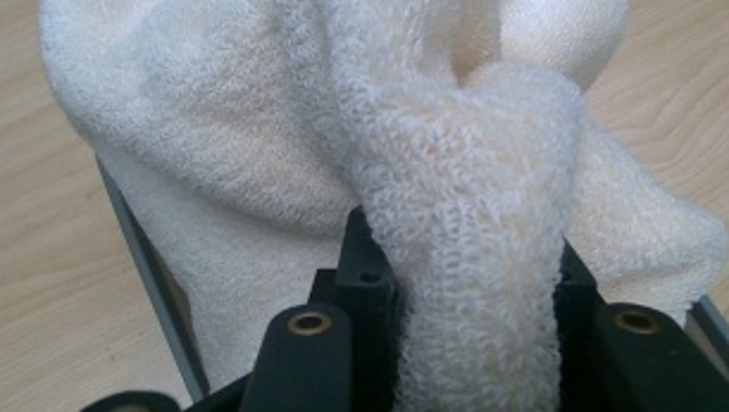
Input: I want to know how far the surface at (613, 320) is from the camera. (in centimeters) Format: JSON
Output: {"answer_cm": 7.0}
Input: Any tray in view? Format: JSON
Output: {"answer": true}
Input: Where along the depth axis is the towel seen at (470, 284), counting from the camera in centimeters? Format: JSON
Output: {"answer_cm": 7.2}
